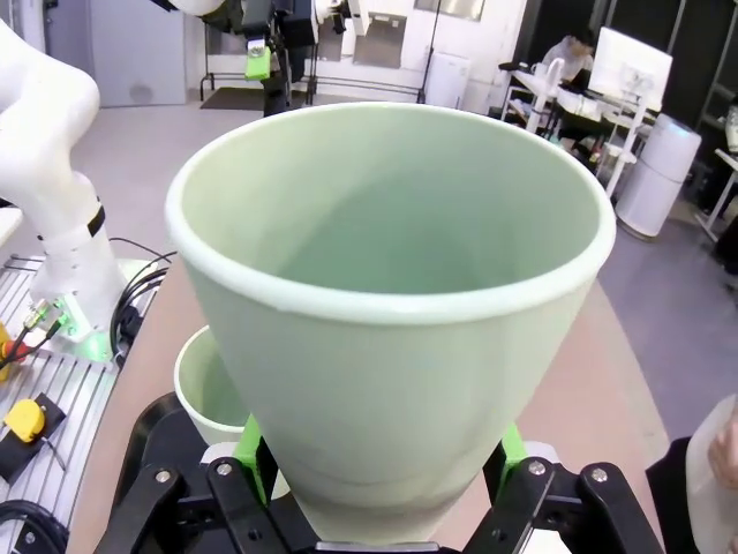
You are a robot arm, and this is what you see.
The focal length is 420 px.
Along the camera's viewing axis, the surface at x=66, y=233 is 46.6 cm out.
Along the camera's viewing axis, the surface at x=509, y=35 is 312.9 cm out.
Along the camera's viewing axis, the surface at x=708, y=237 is 279.0 cm out.
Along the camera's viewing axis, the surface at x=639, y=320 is 187.4 cm out.
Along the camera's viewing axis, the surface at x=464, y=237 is 11.1 cm out.
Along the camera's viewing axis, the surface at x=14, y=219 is 67.9 cm out.
